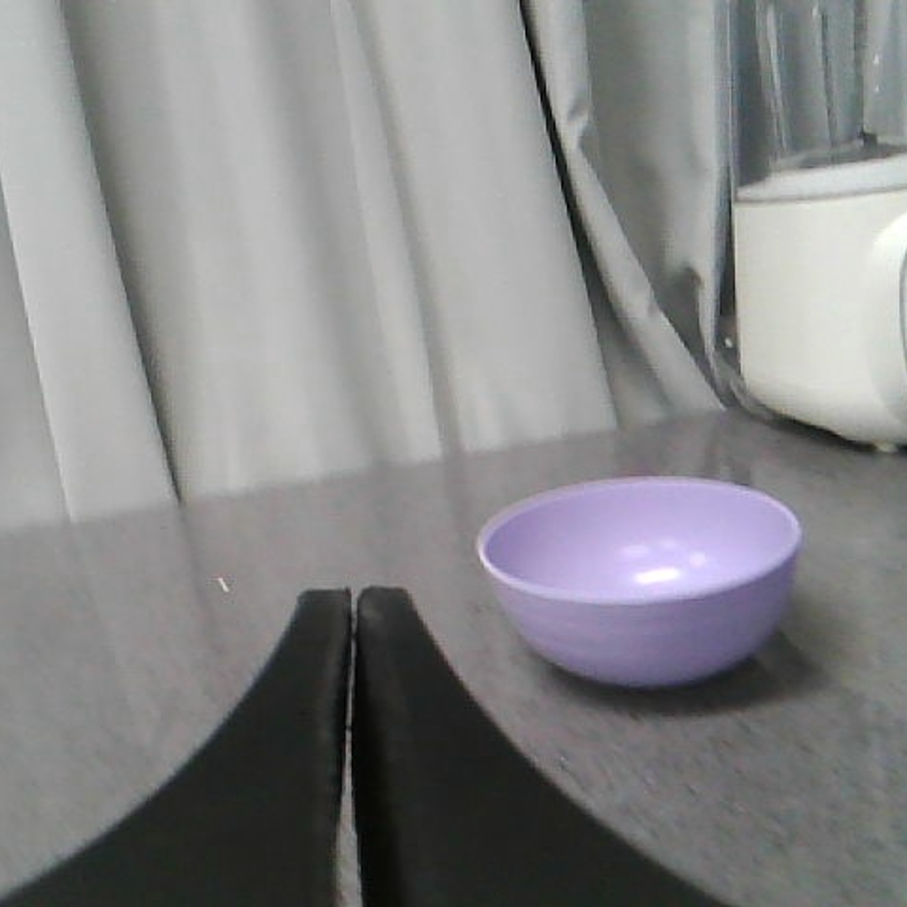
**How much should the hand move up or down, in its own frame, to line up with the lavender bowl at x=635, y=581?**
17.6 cm down

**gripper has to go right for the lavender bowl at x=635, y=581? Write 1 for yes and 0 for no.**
1

